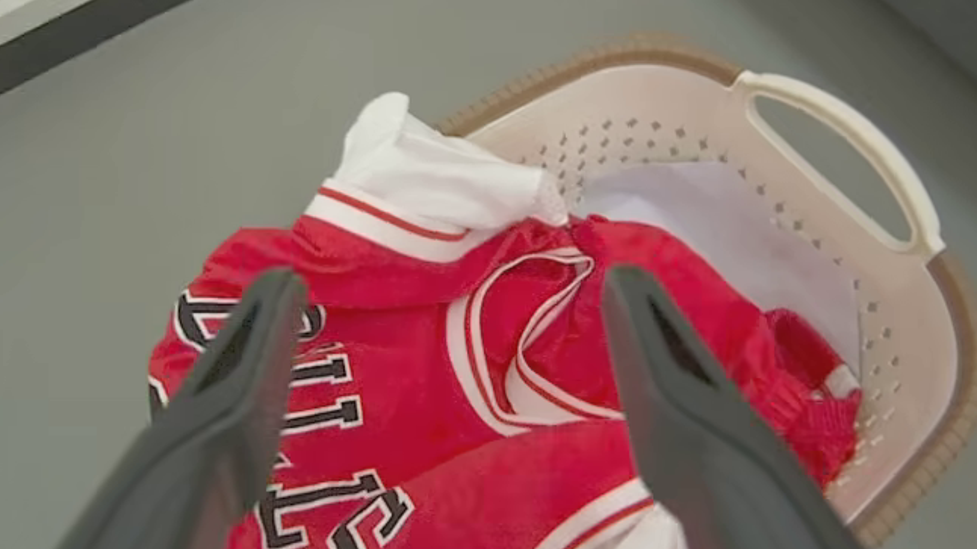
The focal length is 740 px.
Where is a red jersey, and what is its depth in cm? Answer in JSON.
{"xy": [406, 409], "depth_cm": 33.3}
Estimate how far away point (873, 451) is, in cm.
31.6
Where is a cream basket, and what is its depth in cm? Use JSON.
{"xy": [890, 319], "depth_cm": 33.4}
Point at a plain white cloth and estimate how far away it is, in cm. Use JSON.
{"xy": [723, 227], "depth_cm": 41.0}
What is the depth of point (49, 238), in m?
0.53
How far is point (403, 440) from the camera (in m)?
0.33
